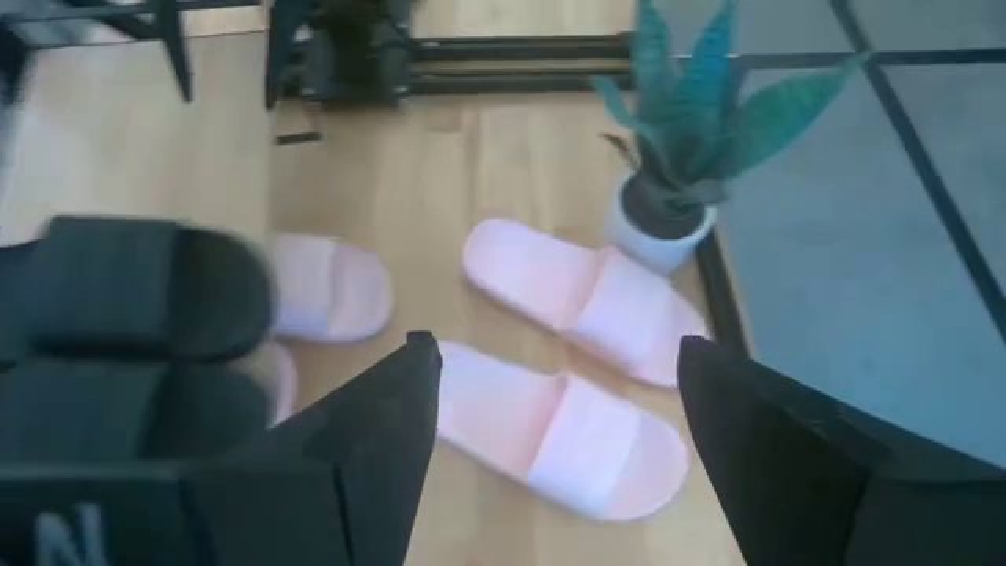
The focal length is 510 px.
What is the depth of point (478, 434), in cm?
43.6
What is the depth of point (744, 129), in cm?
39.1
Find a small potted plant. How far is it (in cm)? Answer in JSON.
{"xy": [708, 139], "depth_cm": 39.8}
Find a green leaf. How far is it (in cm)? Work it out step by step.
Position in the image: (788, 104)
Endpoints: (768, 88), (804, 130)
Span in pixels = √((804 − 768)² + (130 − 88)²) = 55 px
Real span ≈ 4.1 cm
Distance = focal length × real span ÷ span in pixels = 510 × 4.1 ÷ 55 = 38.0 cm
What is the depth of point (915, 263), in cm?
156.8
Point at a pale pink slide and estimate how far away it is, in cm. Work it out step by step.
Position in the image: (334, 280)
Endpoints: (332, 238), (332, 341)
Span in pixels = 341 − 238 = 103 px
Real span ≈ 9.7 cm
Distance = focal length × real span ÷ span in pixels = 510 × 9.7 ÷ 103 = 48.0 cm
